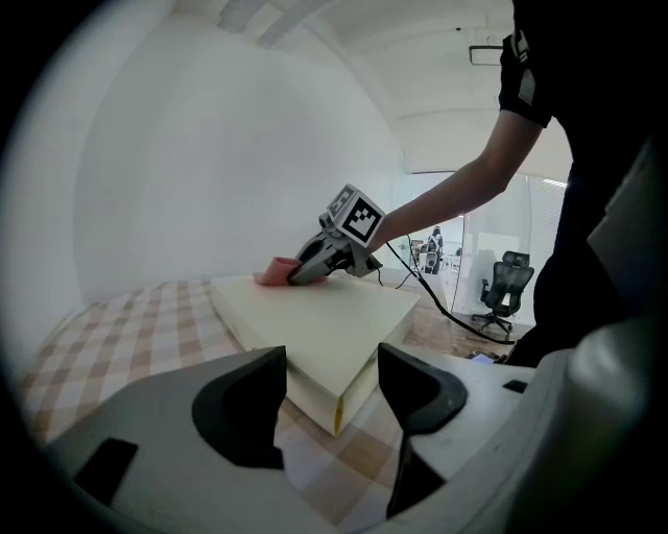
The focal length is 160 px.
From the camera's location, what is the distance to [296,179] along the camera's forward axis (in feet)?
2.27

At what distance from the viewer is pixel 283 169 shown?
0.62 meters

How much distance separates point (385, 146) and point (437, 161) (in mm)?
1356

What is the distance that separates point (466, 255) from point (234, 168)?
304.7 cm

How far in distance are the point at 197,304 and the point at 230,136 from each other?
582 millimetres

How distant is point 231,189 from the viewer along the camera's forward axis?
0.48m

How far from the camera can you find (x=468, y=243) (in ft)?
6.96

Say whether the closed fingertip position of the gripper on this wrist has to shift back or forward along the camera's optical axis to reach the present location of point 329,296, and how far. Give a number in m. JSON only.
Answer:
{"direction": "forward", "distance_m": 0.076}

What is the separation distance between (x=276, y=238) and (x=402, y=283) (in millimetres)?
563

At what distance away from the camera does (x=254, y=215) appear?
0.57 metres

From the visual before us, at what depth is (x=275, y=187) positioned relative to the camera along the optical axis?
2.006 ft

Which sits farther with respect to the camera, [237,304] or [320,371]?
[237,304]

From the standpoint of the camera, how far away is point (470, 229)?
2.08 metres

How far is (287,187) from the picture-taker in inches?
25.98

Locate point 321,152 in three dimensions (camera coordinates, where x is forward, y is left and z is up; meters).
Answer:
(0.777, 0.069, 0.642)

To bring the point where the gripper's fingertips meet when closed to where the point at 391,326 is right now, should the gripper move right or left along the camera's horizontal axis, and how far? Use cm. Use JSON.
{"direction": "right", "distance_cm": 4.3}

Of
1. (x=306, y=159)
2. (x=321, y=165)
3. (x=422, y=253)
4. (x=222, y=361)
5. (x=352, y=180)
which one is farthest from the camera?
(x=422, y=253)

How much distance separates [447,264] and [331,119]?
9.086 ft

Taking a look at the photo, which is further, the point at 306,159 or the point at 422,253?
the point at 422,253

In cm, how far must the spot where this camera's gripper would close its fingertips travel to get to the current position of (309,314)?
4.6

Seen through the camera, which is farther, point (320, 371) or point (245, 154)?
point (245, 154)

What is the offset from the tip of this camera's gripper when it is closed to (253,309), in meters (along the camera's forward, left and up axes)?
(0.034, 0.089, 0.010)

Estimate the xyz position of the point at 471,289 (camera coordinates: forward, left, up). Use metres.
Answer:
(2.107, -2.264, -0.389)

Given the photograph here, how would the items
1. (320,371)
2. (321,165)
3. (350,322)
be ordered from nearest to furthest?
(320,371), (350,322), (321,165)

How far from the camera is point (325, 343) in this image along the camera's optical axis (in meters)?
0.11

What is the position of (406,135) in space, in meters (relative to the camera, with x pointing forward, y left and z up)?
(1.998, -1.181, 2.147)

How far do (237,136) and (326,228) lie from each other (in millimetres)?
563
